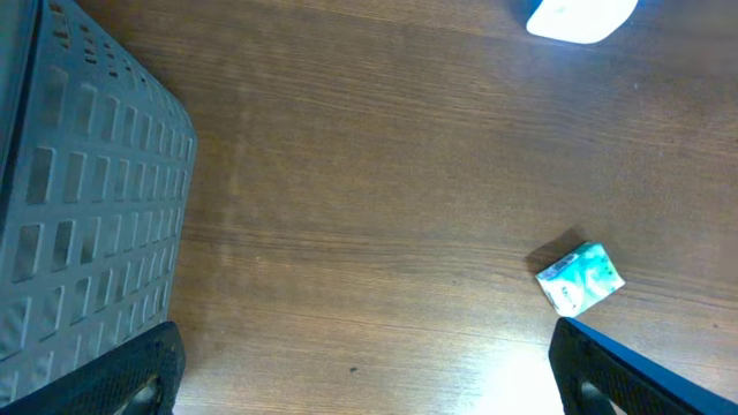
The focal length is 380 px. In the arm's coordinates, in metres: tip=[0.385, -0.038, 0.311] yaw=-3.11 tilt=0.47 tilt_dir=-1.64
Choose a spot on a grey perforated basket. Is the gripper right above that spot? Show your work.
Grey perforated basket: pixel (98, 148)
Where the gripper would land: (355, 241)
Error right in the image ≈ -0.151 m
Error up in the image ≈ 0.068 m
Image right, in the arm's axes = (cos(yaw), sin(yaw)) = (cos(-3.11), sin(-3.11)) = (-1.000, -0.032)
Image up, in the arm's axes = (-sin(yaw), cos(yaw)) = (0.032, -1.000)
Move = error right × image right + error up × image up = -0.151 × (-1.000, -0.032) + 0.068 × (0.032, -1.000) = (0.153, -0.063) m
New position = tip + move = (0.385, -0.038) + (0.153, -0.063) = (0.538, -0.101) m
Distance to move = √(0.153² + (-0.063)²) = 0.165 m
Lined up (within 0.02 m)? 0.165 ≥ 0.02, so no
